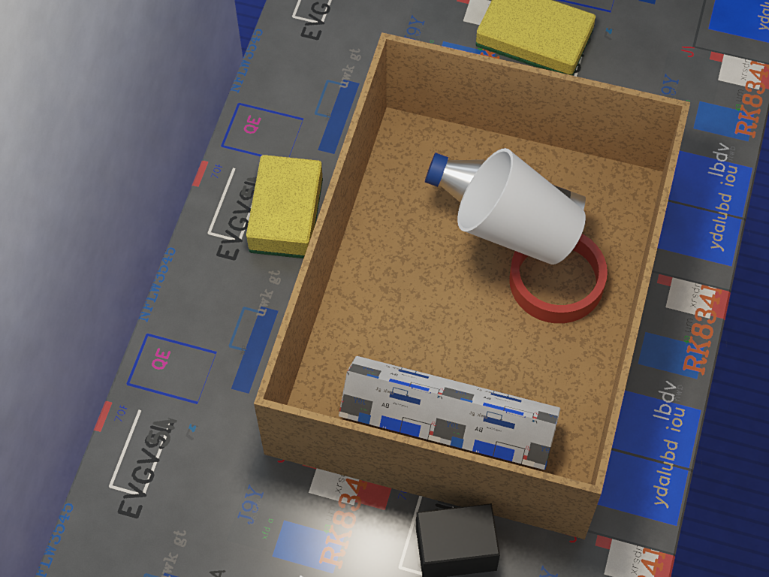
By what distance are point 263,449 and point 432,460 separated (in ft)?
0.579

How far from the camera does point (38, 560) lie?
1.901m

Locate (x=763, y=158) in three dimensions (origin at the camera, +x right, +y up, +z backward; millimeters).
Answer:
(578, 199, -2357)

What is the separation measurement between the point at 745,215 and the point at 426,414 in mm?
396

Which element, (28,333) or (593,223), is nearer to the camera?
(593,223)

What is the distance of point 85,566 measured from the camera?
1368 mm

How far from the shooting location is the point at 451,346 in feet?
4.792

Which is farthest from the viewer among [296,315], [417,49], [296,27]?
[296,27]

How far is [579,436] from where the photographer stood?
1419 mm

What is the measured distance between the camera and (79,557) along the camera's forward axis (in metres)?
1.372

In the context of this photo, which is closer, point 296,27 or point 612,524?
point 612,524

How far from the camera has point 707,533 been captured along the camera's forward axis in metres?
2.087

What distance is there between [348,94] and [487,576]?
1.727 ft

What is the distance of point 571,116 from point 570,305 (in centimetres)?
19.2

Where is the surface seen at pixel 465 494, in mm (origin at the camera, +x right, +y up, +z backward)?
(72, -182, -1361)

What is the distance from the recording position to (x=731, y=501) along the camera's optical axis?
210.8 cm

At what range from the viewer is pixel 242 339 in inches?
57.81

